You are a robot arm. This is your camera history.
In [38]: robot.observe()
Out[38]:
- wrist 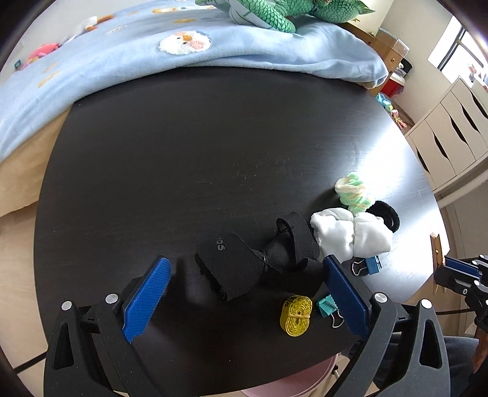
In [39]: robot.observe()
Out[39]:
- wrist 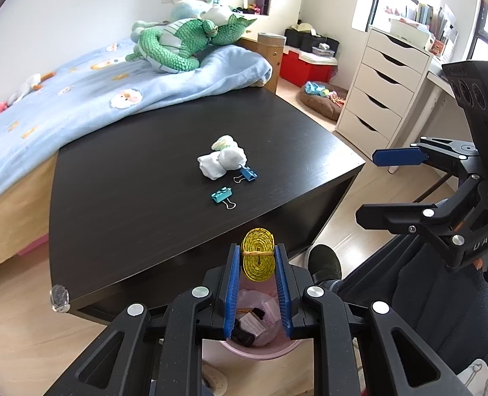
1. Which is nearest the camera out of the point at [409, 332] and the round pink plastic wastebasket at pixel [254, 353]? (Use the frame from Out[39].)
The point at [409, 332].
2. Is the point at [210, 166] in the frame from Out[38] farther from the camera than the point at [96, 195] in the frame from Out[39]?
Nope.
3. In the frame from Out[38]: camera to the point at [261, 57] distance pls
22.6 cm.
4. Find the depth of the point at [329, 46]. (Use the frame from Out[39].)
132.6 cm.
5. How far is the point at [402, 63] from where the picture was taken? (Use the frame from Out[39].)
61.5 cm.
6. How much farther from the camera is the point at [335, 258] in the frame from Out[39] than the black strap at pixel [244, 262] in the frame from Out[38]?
50.5 cm.
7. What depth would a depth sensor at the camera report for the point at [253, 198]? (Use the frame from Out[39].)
30.7 cm.
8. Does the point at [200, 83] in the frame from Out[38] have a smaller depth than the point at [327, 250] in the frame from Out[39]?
Yep.
